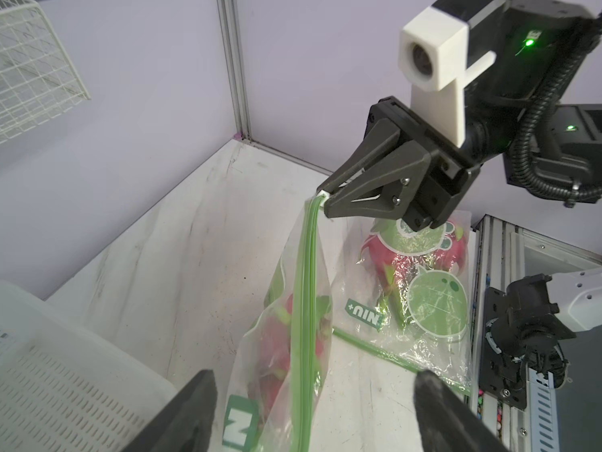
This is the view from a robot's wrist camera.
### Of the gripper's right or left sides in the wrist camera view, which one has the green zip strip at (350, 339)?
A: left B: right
B

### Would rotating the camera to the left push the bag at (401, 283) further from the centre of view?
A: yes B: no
A

